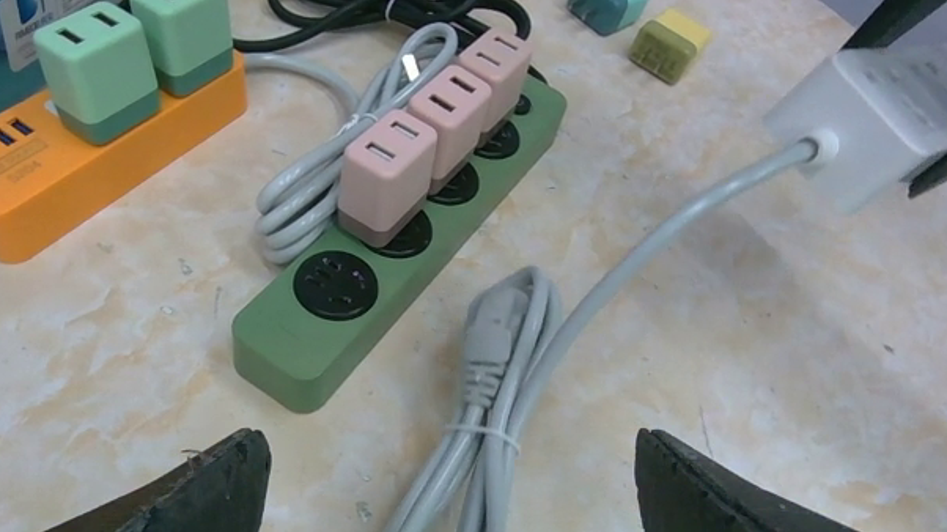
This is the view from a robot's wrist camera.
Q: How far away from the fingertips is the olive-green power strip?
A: around 0.151 m
